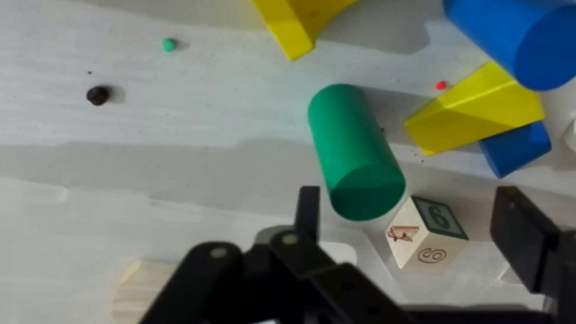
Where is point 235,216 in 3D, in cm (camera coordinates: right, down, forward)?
(-2.8, 2.9, 23.5)

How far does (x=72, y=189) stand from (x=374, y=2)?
0.160 m

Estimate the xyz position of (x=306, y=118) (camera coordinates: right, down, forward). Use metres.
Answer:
(0.009, -0.020, 0.204)

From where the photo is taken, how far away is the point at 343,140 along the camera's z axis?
0.536 ft

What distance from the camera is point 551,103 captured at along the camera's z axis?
0.216m

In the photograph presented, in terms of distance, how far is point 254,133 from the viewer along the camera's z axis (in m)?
0.206

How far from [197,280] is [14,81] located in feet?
0.419

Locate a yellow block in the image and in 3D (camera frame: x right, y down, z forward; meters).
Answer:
[474, 108], at (0.087, -0.025, 0.195)

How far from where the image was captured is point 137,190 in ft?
0.714

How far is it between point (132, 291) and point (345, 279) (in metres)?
0.189

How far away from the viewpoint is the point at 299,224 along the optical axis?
133 mm

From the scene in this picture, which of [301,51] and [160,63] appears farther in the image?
[160,63]

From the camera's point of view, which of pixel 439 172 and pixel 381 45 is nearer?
pixel 381 45

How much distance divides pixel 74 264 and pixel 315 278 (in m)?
0.190

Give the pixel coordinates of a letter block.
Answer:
(426, 236)

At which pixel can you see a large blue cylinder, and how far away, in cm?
(521, 22), 13.0 cm

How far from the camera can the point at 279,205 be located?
9.19 inches

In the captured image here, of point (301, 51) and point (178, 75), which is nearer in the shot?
point (301, 51)

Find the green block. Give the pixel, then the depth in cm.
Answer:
(357, 152), 15.5 cm

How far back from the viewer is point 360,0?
0.570ft

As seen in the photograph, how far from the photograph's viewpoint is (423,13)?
0.591ft
